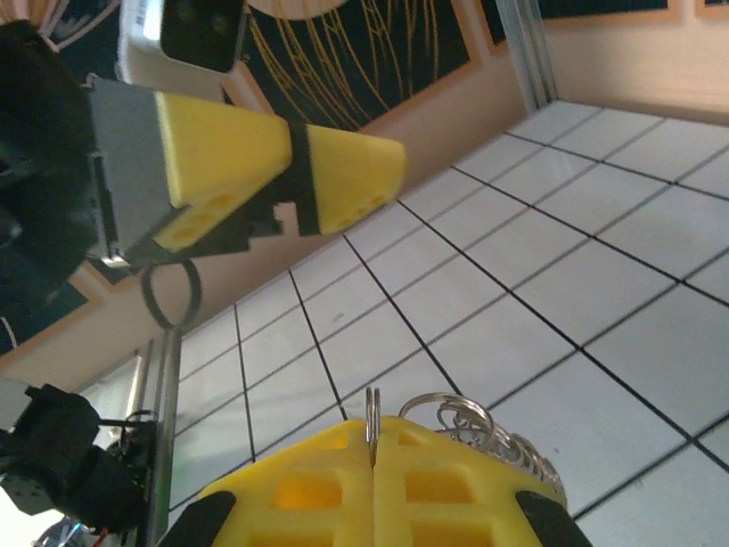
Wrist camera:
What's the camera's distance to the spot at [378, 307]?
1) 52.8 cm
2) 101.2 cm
1) 52.8 cm
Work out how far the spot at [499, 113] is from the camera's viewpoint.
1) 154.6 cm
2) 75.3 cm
2) 75.3 cm
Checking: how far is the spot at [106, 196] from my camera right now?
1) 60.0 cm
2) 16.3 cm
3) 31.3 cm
2) 16.3 cm
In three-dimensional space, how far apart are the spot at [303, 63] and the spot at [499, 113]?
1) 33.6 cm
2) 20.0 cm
1) 33.6 cm
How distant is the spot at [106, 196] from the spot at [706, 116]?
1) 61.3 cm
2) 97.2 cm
1) 61.3 cm
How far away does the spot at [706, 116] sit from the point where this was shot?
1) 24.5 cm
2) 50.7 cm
2) 50.7 cm
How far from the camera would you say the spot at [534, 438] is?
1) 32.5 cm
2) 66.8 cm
1) 32.5 cm
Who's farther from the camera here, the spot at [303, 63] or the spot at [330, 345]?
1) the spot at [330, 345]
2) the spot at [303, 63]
2) the spot at [303, 63]
